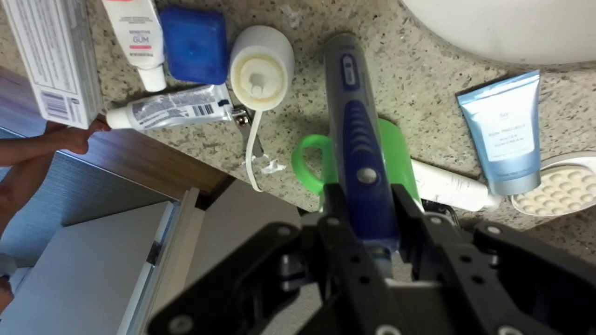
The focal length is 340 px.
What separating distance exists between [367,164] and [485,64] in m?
0.154

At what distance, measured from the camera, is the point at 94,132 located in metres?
1.632

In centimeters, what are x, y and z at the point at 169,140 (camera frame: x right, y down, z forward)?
(-12.4, -2.6, 32.3)

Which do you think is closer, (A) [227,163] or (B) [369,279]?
(B) [369,279]

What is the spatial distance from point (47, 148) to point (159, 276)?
28.93 inches

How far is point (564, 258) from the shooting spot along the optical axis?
0.343 ft

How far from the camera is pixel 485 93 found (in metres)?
0.259

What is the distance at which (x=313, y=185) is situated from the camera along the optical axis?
0.246 meters

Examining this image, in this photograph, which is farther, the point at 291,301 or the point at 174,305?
the point at 291,301

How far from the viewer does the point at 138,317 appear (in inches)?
61.13

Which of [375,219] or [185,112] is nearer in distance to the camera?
[375,219]

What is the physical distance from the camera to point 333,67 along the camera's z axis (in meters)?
0.214

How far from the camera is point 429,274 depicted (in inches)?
4.30

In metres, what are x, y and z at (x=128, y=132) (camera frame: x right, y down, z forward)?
(-0.812, -0.169, 1.615)

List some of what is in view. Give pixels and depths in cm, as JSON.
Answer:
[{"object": "counter", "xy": [305, 104], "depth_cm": 28.3}, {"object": "electric toothbrush", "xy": [356, 116], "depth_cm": 18.4}, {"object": "charger", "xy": [261, 65], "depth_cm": 22.8}]

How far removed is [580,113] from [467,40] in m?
0.123

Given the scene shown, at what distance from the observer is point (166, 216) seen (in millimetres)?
1936

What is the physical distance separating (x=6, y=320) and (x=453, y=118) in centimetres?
278.8
